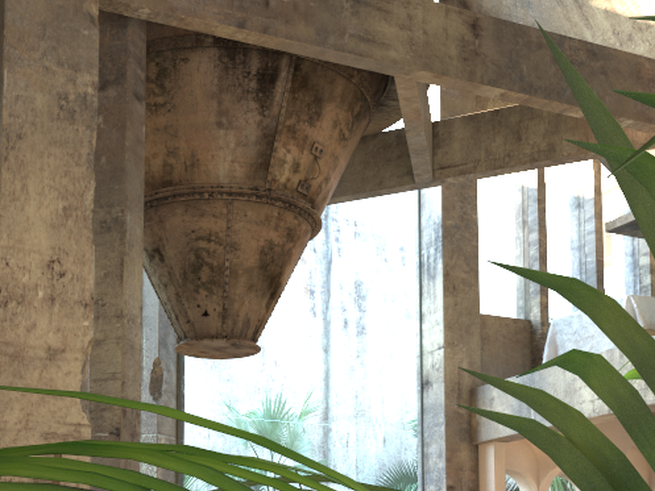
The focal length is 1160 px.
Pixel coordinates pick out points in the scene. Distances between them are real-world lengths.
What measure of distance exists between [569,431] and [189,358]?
2164 inches

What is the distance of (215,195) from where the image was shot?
10.6m

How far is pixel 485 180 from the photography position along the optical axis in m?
63.9

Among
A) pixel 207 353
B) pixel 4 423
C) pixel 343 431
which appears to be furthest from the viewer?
pixel 343 431

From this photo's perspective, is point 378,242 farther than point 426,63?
Yes

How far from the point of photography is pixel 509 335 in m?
15.7

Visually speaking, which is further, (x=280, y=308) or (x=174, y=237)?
(x=280, y=308)

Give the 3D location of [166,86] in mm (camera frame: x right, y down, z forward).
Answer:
(-1408, -1361, 10466)

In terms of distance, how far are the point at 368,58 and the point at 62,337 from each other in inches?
159

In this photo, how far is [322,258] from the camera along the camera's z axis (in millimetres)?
59776

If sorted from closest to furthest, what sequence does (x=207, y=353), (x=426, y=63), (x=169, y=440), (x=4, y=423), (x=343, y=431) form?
(x=4, y=423) < (x=426, y=63) < (x=207, y=353) < (x=169, y=440) < (x=343, y=431)

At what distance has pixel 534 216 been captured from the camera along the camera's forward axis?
16232 mm

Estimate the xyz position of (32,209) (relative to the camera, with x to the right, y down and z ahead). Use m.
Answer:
(-1.86, -0.23, 7.36)

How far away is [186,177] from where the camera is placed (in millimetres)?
10556

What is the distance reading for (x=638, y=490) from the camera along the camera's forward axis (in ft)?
1.71

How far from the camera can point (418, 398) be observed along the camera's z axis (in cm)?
5085

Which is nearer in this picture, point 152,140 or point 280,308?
point 152,140

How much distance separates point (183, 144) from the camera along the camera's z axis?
10.5 m

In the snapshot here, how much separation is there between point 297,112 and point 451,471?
583 centimetres

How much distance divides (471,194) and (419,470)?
36.1m

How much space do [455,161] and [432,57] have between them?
2.40 metres

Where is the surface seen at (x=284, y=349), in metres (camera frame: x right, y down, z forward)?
(-1.99, 4.76, 53.88)

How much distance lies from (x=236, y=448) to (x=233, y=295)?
44817 mm
